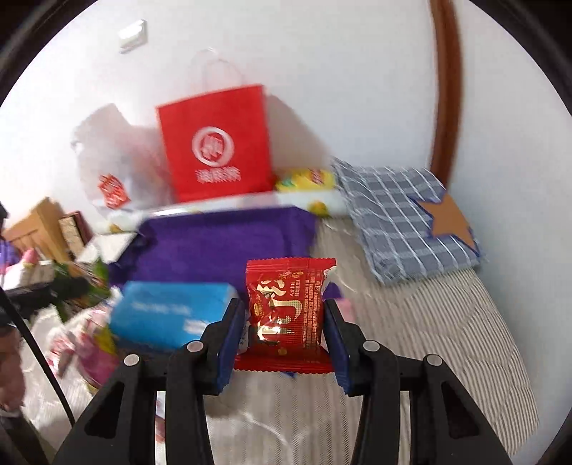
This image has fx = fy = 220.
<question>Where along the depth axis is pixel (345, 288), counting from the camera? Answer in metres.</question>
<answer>0.292 metres, roughly.</answer>
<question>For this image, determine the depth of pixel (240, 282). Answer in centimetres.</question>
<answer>About 30.6 centimetres.</answer>
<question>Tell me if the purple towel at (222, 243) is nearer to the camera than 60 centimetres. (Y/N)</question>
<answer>Y</answer>
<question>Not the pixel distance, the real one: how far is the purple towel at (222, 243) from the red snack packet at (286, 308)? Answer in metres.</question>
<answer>0.303 metres or so.</answer>
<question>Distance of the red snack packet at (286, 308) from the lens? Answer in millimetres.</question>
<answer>About 101 millimetres.</answer>
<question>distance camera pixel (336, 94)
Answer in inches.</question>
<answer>Maybe 16.4 inches.</answer>
